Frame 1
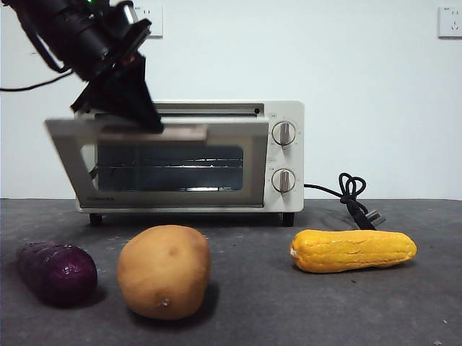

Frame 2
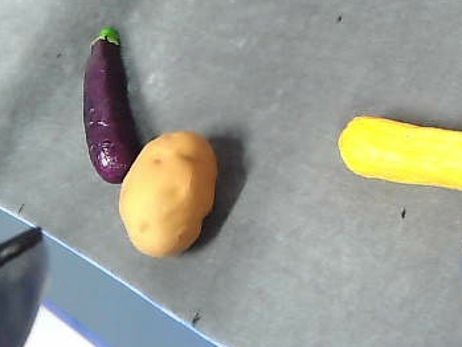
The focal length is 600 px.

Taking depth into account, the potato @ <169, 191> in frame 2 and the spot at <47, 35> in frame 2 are 30.3 cm apart.
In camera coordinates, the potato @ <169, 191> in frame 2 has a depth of 41.6 cm.
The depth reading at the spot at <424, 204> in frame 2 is 37.7 cm.
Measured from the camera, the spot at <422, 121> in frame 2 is 39.5 cm away.
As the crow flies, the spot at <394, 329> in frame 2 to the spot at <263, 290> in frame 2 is 9.2 cm.
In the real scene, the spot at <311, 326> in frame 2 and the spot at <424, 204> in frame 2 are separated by 10.6 cm, point to point.
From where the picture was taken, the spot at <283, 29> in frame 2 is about 47.8 cm away.
